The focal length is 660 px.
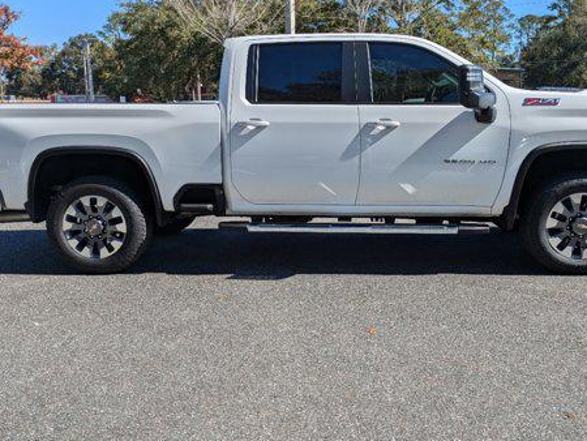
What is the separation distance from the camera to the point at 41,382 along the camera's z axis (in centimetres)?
375

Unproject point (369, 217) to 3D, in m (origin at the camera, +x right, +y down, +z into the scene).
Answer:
(0.67, -0.03, 5.80)

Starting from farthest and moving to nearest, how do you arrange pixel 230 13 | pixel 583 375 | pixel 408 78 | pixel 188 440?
1. pixel 230 13
2. pixel 408 78
3. pixel 583 375
4. pixel 188 440

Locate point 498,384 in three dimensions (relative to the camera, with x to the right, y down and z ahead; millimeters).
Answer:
(1129, 899, 3609)

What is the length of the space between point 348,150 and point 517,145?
141 centimetres

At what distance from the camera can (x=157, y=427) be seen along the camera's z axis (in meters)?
3.22

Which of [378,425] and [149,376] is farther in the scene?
[149,376]

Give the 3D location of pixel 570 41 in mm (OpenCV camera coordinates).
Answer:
(23108, -14953, 54195)

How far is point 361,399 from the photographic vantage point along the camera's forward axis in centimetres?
345

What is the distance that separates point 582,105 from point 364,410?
11.4 ft

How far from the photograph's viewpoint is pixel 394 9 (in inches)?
834

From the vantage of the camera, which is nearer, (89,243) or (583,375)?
(583,375)

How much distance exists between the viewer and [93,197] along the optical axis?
19.3 ft

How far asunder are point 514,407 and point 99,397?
2153 mm

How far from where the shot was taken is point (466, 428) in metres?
3.14

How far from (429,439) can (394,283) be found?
102 inches

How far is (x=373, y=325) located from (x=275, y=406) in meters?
1.35

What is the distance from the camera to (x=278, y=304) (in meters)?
5.09

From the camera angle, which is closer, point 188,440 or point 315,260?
point 188,440

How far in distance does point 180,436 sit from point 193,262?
3423 millimetres

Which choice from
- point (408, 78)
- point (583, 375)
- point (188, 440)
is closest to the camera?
point (188, 440)

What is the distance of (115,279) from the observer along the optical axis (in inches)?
231

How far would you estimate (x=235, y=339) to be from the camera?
436 cm
